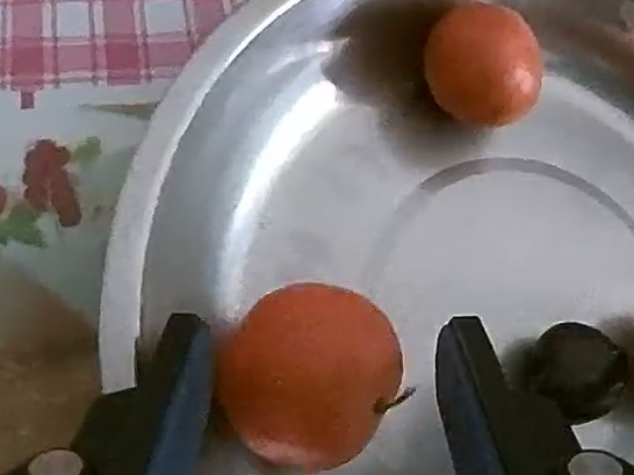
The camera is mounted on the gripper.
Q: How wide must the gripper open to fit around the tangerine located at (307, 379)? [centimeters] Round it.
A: Measured across, the tangerine located at (307, 379) comes to 3 cm.
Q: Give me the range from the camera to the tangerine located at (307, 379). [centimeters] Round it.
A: The tangerine located at (307, 379) sits 13 cm from the camera.
